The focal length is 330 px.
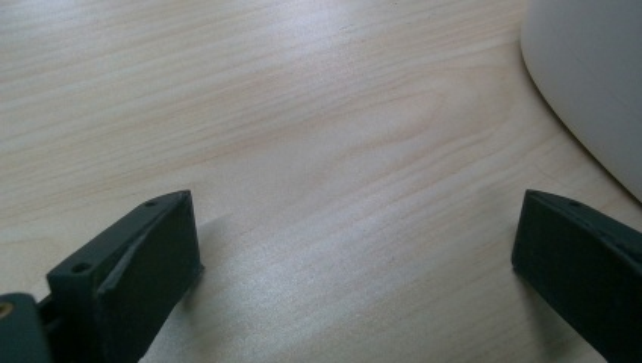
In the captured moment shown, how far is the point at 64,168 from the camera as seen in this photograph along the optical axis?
0.386ft

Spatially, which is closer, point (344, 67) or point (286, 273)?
point (286, 273)

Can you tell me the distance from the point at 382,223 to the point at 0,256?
12.2 cm

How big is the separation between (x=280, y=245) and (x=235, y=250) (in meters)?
0.01

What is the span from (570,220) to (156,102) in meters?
0.14

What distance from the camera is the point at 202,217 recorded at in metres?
0.11

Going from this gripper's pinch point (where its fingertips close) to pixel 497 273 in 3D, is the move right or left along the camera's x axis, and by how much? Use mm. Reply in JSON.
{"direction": "right", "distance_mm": 45}

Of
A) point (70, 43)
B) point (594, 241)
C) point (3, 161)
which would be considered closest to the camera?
point (594, 241)

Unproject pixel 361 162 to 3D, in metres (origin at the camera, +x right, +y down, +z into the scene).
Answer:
(0.014, -0.007, 0.119)

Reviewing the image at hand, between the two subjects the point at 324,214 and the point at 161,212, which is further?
the point at 324,214

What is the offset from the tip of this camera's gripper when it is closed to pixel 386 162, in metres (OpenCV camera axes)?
(0.014, -0.014, 0.005)

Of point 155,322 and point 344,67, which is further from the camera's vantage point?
point 344,67

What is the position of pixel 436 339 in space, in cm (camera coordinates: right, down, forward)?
(3.3, 4.5, 9.3)

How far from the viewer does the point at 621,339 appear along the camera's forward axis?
2.37 inches

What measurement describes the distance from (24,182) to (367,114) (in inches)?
4.97

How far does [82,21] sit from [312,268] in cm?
15.5

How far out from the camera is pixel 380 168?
0.12 m

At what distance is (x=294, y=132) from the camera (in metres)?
0.12

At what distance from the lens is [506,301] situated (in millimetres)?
98

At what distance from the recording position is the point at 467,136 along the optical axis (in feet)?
0.41

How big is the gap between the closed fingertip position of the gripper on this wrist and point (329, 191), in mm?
8

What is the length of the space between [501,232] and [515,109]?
2.11 inches

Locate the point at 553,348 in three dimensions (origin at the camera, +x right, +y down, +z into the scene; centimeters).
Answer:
(6.6, 4.7, 9.2)

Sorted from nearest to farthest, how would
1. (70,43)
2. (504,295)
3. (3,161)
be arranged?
(504,295)
(3,161)
(70,43)

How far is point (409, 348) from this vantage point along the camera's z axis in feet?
0.30

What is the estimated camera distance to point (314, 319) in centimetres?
9.6

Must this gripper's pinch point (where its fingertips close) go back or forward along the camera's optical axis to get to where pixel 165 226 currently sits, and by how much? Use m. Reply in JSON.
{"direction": "back", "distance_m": 0.038}
